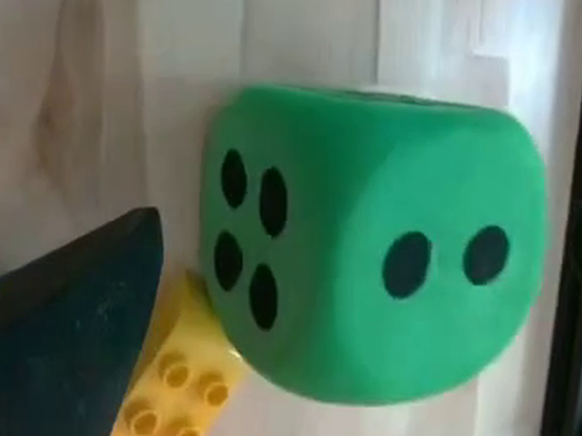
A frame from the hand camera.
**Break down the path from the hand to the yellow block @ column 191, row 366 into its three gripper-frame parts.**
You'd move 0.052 m left, 0.075 m down and 0.049 m forward.

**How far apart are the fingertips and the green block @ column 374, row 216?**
Distance is 0.026 m.

